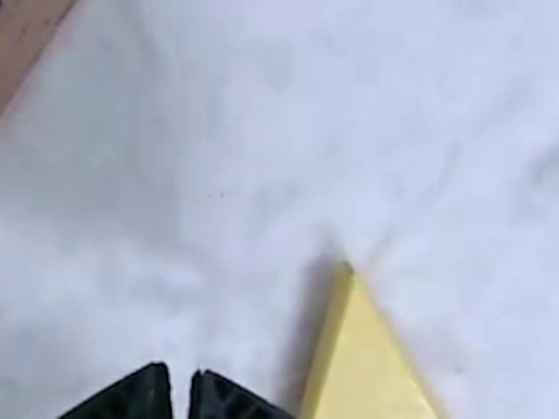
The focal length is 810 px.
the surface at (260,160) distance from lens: 14.0 cm
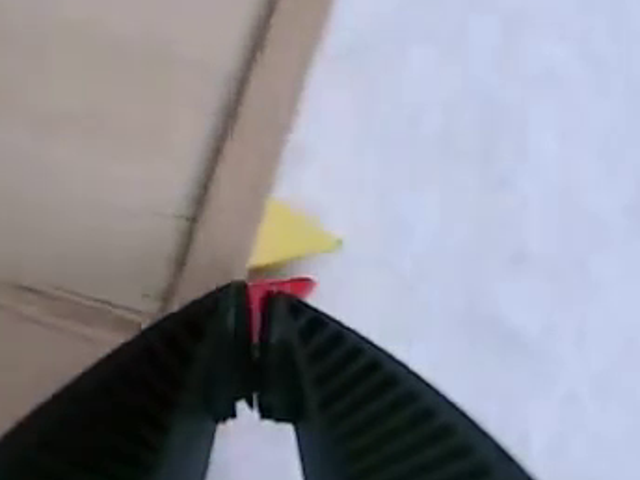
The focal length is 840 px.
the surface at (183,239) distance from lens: 15.4 cm
